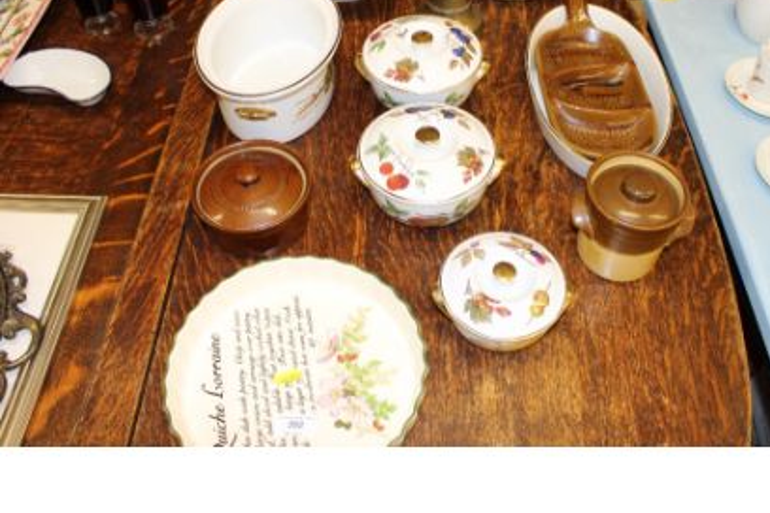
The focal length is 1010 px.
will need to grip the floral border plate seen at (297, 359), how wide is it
That'd be about 11.2 inches.

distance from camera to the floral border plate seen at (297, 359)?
Depth: 43.4 inches.

